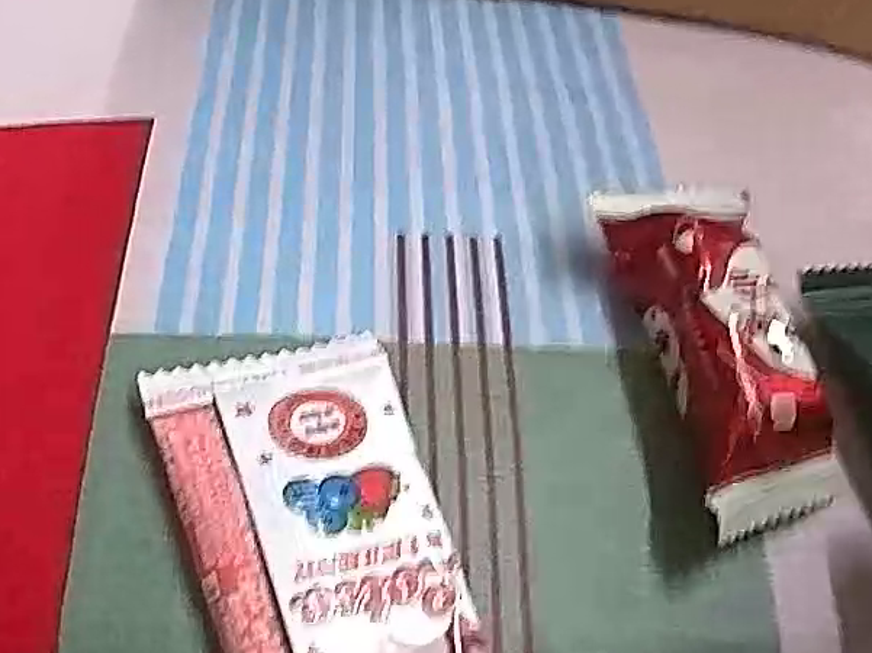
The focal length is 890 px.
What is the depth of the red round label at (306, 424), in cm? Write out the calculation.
Real span ≈ 1.5 cm
Edge pixels: (269, 424), (367, 424)
Span in pixels = 367 − 269 = 98 px
Distance from the camera = focal length × real span / span in pixels = 890 × 1.5 / 98 = 13.6 cm
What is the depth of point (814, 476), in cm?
12.6
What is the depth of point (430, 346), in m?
0.147
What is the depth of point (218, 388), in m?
0.135
